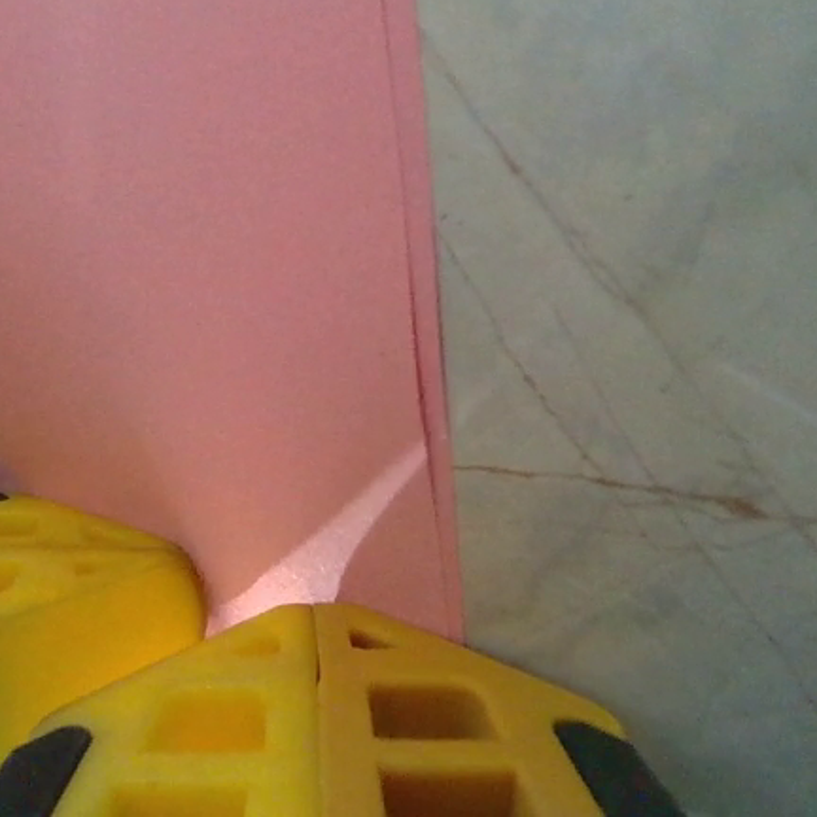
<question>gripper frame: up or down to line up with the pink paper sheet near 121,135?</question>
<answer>up</answer>
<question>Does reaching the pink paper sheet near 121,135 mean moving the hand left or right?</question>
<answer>left</answer>
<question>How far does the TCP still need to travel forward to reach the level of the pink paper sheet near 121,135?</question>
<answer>0.9 cm</answer>
